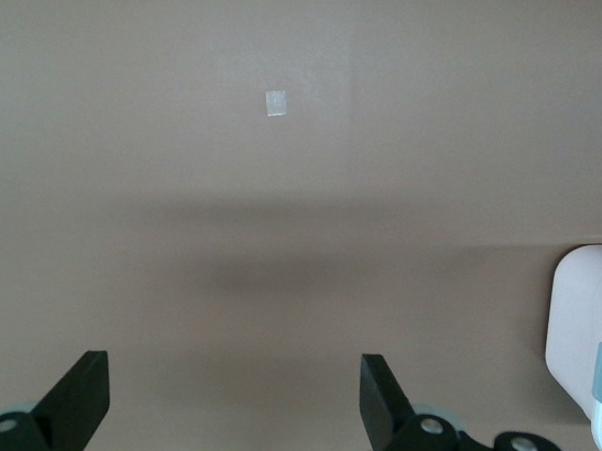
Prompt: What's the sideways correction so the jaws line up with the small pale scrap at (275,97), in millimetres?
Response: 25 millimetres right

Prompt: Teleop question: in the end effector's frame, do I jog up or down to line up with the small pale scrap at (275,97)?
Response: up

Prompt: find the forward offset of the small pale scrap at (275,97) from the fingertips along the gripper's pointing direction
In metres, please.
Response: 0.382 metres

